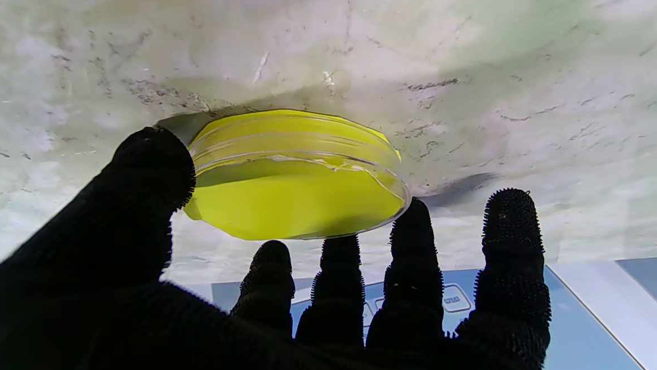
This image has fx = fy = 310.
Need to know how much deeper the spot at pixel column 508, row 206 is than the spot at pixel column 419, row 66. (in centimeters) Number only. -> 3.0
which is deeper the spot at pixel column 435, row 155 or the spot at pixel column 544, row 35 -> spot at pixel column 435, row 155
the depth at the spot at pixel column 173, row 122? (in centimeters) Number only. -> 10.1
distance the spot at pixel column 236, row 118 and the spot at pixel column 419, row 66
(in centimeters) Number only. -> 5.6
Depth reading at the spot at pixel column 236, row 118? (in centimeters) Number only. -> 9.5
